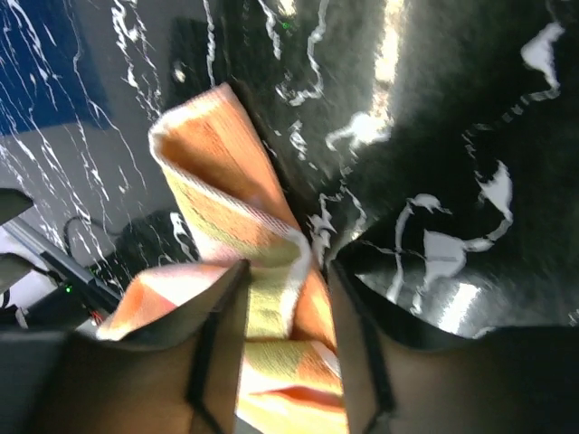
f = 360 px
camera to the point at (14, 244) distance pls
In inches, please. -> 24
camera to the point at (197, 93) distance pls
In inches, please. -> 6
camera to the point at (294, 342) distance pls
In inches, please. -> 7
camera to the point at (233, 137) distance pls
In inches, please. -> 5
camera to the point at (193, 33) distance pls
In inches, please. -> 5
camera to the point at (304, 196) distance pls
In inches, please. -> 5
